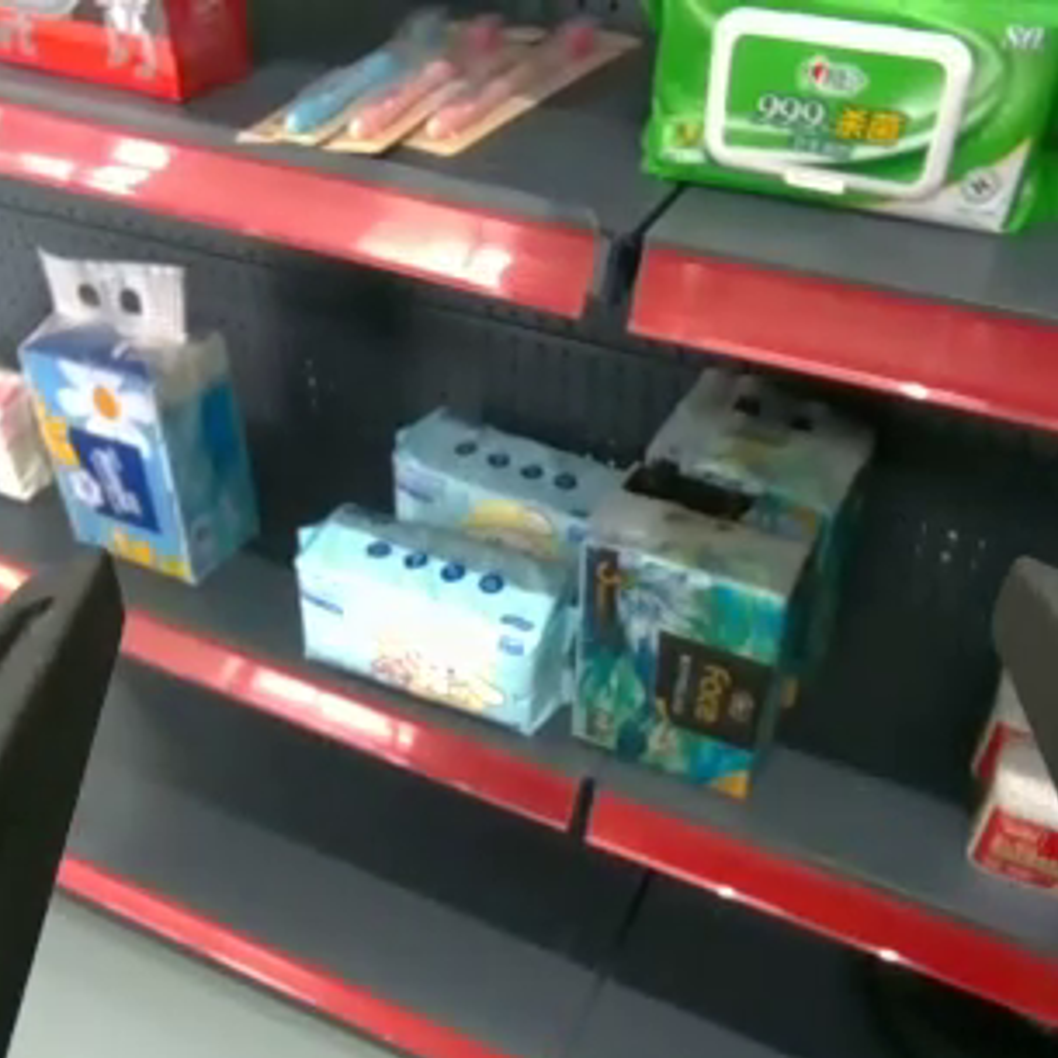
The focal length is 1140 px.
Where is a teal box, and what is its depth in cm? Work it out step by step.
Pixel: (431, 608)
Edge pixels: (296, 567), (566, 657)
Size in pixels = √((566 - 296)² + (657 - 567)²) = 285 px
Physical size ≈ 22.2 cm
Depth = focal length · physical size / size in pixels = 1140 · 22.2 / 285 = 88.8 cm
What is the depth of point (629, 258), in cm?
54.7
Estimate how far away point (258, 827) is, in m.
1.35
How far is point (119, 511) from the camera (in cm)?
102.6
